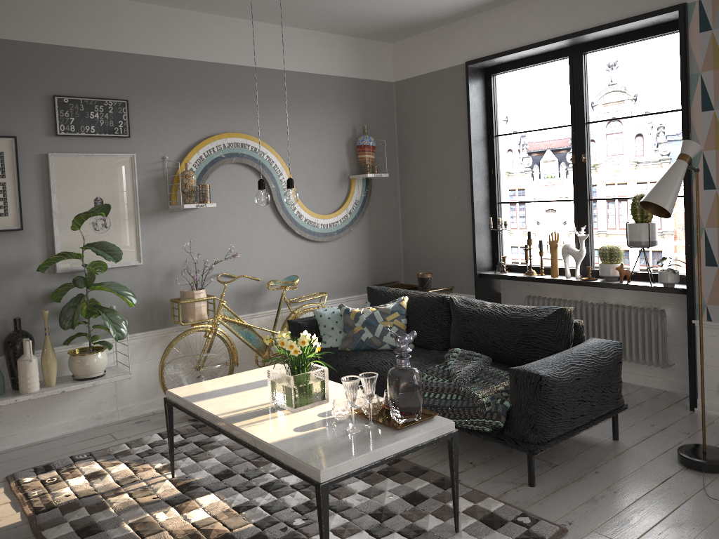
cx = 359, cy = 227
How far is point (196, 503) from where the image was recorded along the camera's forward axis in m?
3.07

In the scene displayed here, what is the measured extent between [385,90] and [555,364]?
356cm

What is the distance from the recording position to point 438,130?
224 inches

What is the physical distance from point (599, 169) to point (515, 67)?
3505 centimetres

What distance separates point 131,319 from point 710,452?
3743 mm

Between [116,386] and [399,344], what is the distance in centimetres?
265

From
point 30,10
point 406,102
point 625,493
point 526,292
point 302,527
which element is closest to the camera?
point 302,527

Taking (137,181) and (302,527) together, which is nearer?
(302,527)

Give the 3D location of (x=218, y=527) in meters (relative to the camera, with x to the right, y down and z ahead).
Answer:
(-0.64, 1.36, 2.82)

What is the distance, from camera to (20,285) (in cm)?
404

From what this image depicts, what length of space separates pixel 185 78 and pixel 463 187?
250 cm

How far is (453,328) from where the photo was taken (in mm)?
4175

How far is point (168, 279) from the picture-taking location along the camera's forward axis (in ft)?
15.3

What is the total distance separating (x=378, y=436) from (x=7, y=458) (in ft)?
8.67

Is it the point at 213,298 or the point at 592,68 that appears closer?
the point at 213,298

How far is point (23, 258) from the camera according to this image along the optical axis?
4054 mm

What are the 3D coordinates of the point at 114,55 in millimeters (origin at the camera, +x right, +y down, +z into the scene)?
(-1740, -1219, 4418)

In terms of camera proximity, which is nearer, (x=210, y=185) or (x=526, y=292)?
(x=210, y=185)

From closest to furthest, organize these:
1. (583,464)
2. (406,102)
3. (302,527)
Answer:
1. (302,527)
2. (583,464)
3. (406,102)

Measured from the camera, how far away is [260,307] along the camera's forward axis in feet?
16.9

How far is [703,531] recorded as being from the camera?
2.63m

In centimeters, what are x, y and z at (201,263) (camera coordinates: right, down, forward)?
(-123, 28, 483)

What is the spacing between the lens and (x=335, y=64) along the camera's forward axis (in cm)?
565
